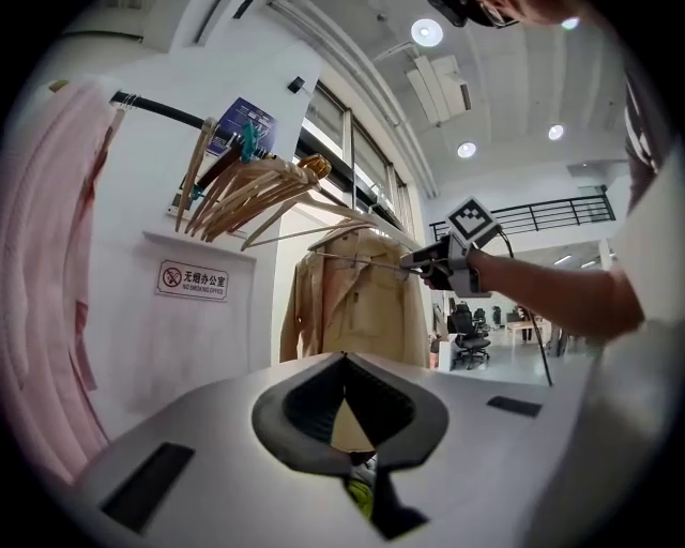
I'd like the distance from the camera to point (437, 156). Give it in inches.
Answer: That's 143.0 inches.
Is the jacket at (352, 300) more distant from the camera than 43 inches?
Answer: No.
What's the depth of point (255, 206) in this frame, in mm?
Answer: Point (255, 206) sits about 267 millimetres away.
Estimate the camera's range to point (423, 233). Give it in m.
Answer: Maybe 3.556 metres.
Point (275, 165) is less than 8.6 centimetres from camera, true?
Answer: No.
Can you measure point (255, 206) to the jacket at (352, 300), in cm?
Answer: They're about 35.7 centimetres apart.
